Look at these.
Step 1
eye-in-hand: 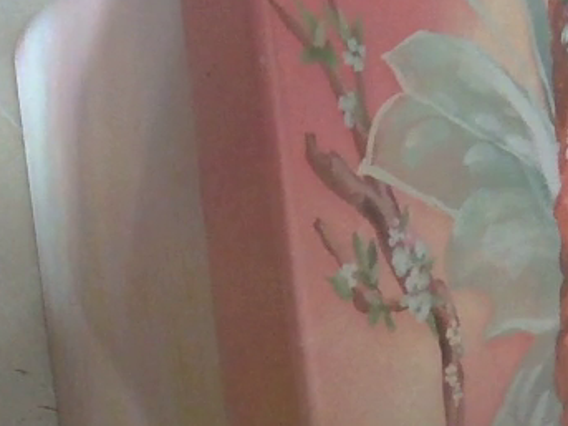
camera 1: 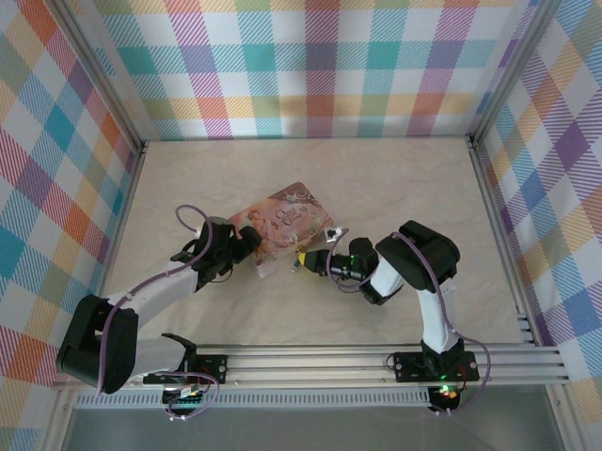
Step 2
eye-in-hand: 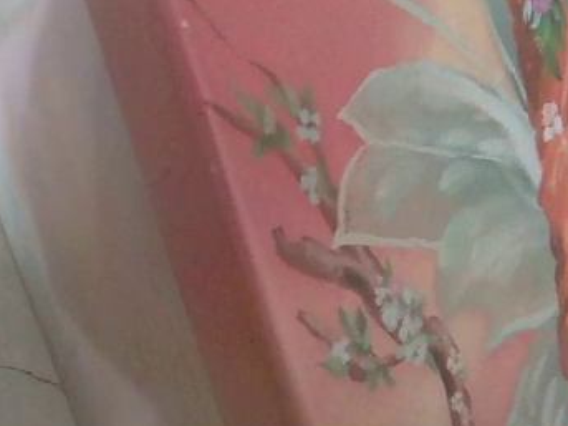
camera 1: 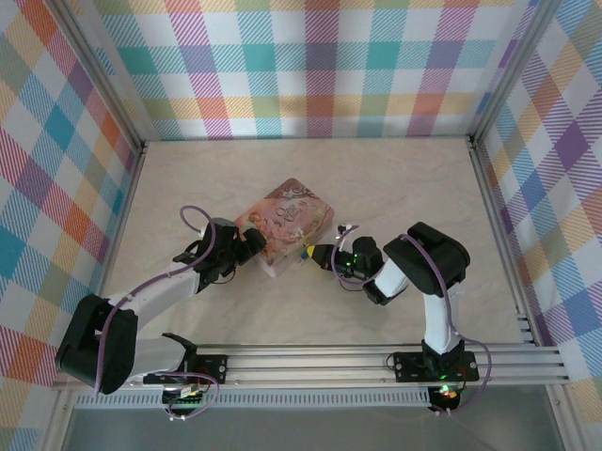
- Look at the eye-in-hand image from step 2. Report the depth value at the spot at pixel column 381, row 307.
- 3.0 inches
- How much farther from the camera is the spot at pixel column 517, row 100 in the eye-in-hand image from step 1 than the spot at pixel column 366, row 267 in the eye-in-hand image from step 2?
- 0.9 inches
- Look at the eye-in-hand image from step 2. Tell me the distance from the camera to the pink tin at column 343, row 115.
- 2.9 inches
